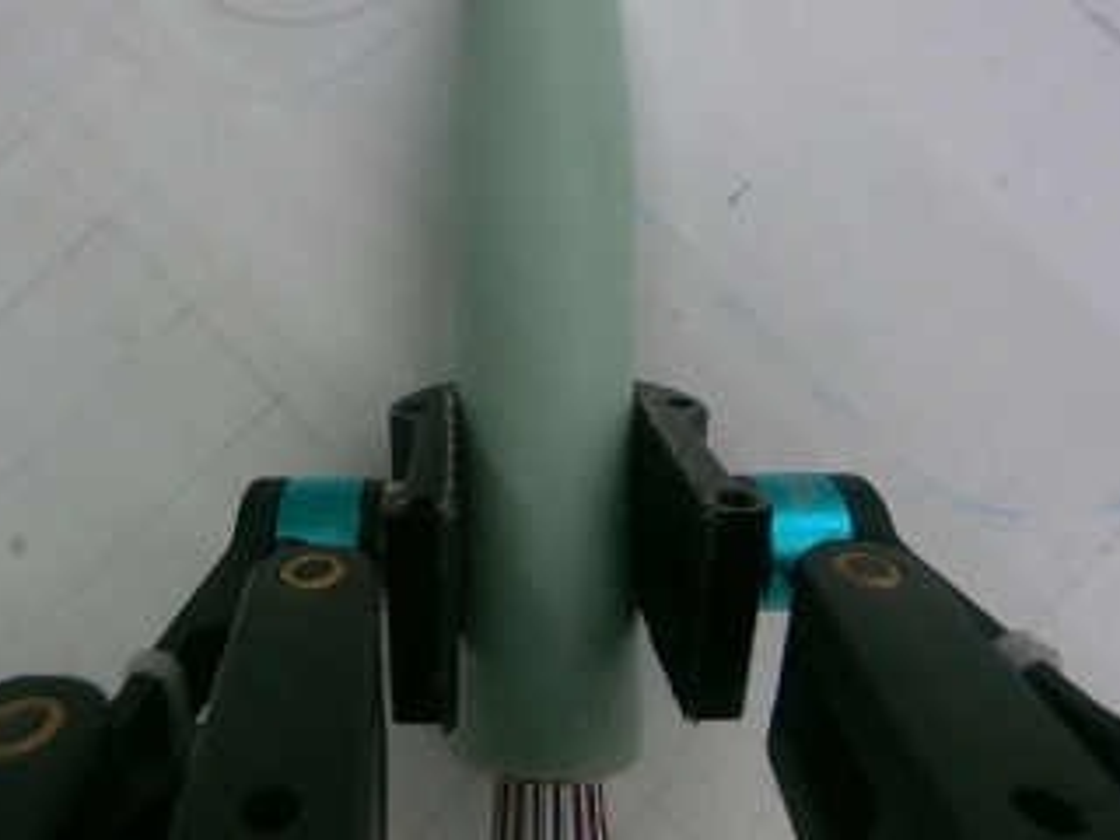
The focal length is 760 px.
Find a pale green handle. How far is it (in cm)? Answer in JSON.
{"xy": [551, 708], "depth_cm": 8.6}
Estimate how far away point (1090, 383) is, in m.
0.112
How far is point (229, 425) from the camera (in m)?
0.113
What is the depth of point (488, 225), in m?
0.093
